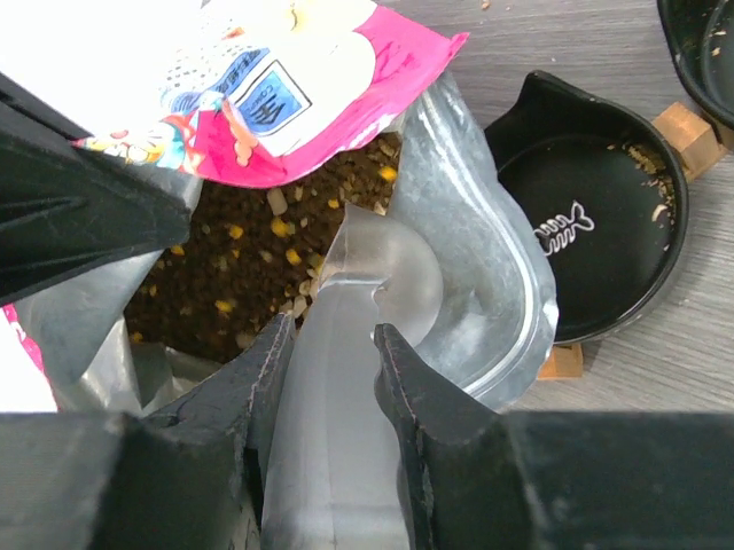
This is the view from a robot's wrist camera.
- What's the distance to pixel x=660, y=386 from the camera position in millimeters? Number only.
= 254
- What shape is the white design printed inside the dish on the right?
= A fish skeleton
- which one is more distant pixel x=673, y=344 or pixel x=369, y=322
= pixel x=673, y=344
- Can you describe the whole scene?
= Seen from above, a dark gripper holds a translucent scoop inside an open bag with a pink printed edge and silvery lining, filled with brown bits and some yellow and pale pieces. To the right, black bowls sit by wooden blocks on a grey wood-grain surface. One bowl has a few crumbs in it.
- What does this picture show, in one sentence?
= A black gripper holds a clear plastic scoop over an open bag of brown, seed-like mix, with black bowls nearby.
- From the camera's point of view, is the black bowl at x=593, y=246 more than 200 mm away? Write 1 for yes and 0 for no.
= 1
